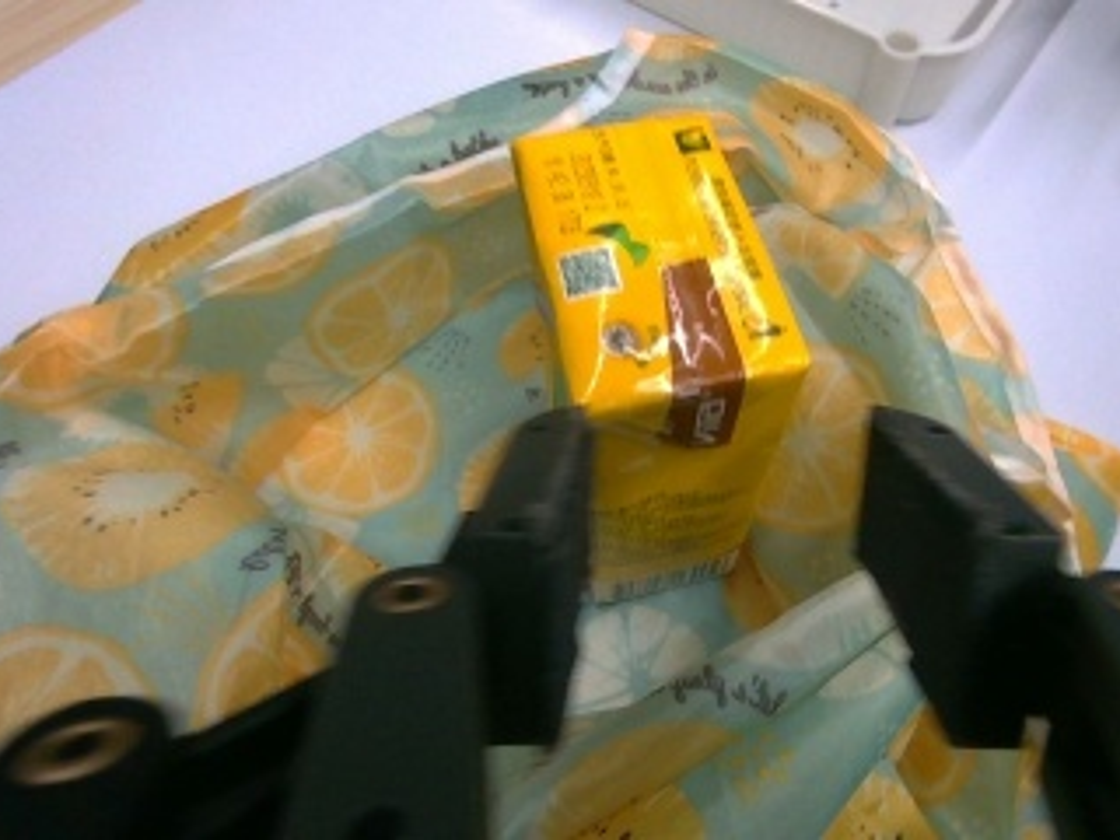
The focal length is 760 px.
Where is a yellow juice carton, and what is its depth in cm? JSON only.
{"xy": [684, 358], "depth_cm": 12.2}
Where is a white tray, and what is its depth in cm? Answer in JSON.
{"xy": [887, 47], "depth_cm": 27.3}
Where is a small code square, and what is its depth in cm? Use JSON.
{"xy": [586, 267], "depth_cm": 12.9}
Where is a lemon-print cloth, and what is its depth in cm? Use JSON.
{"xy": [96, 481], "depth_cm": 15.6}
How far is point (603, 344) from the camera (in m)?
0.122
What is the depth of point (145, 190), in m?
0.273
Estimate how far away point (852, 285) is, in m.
0.186
